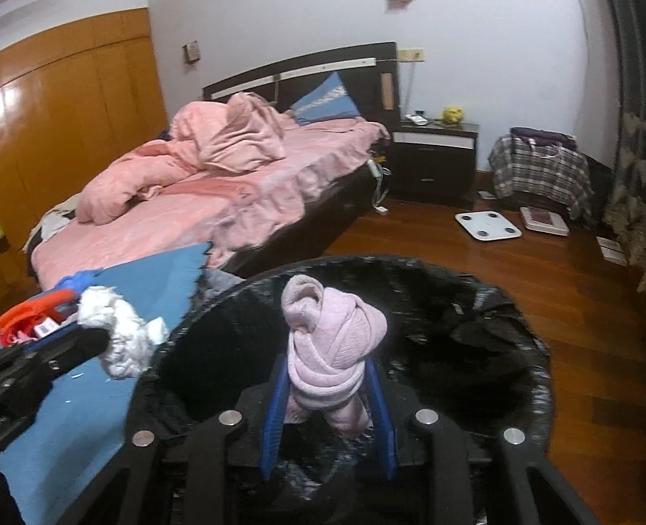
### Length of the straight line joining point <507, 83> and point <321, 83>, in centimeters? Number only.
129

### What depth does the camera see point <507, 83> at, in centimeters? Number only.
131

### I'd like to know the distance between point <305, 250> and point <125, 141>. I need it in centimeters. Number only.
296

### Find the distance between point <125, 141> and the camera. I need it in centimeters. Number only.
265

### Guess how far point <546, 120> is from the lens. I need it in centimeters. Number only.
127

